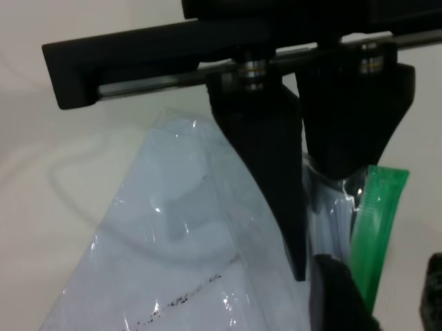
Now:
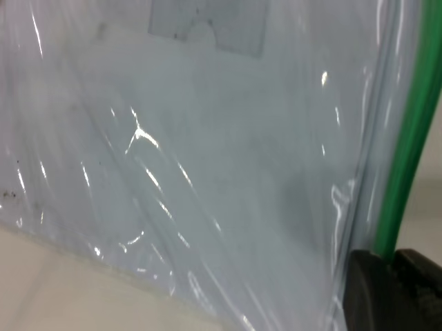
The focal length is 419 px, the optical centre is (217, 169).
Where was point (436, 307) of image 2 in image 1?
on the gripper
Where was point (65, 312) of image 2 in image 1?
out of view
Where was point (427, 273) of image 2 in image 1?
on the gripper
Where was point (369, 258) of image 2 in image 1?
on the gripper
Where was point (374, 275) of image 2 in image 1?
on the gripper
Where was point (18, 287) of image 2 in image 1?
out of view
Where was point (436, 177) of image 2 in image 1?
out of view
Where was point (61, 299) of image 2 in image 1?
out of view
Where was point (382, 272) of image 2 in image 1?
on the gripper
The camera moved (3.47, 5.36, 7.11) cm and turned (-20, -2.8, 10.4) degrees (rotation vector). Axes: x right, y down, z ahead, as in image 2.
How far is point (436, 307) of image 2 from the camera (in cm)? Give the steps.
Match in image 1: it moves with the camera, so can't triangulate
Depth by eye ≈ 10.6 cm
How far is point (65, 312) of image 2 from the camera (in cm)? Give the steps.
Match in image 1: out of view, so can't triangulate
Depth by eye ≈ 20.4 cm
